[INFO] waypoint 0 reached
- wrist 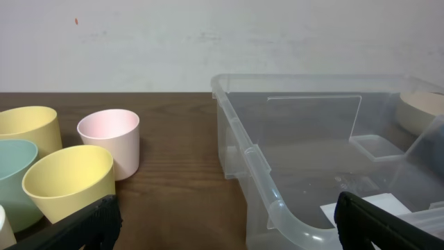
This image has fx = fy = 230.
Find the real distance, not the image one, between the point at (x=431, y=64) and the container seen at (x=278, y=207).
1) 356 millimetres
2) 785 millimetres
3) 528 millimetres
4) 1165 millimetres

2

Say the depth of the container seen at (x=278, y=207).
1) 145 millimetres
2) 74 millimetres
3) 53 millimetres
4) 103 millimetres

1

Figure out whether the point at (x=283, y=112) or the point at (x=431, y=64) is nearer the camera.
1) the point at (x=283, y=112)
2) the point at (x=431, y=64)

1

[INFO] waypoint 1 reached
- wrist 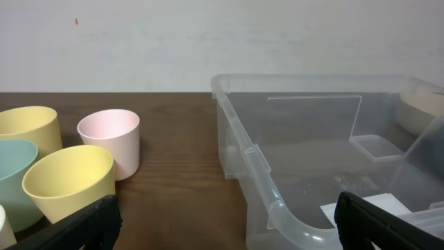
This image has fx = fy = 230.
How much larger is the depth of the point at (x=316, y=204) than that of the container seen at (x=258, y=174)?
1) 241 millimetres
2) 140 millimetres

2

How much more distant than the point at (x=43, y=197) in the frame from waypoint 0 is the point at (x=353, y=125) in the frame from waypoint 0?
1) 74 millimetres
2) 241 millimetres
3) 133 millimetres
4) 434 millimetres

2

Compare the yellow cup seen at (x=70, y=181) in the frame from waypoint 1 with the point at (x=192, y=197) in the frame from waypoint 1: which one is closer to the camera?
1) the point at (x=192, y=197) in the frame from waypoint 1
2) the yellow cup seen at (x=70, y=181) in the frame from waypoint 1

2

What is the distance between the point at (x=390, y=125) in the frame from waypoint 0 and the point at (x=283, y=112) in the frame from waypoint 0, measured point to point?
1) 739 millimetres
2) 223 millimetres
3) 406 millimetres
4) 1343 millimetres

2

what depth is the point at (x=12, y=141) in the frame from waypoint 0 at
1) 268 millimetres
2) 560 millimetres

1

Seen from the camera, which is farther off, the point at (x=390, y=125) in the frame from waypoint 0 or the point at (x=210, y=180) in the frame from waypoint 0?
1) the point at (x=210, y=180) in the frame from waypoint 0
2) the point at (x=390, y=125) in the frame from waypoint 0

2

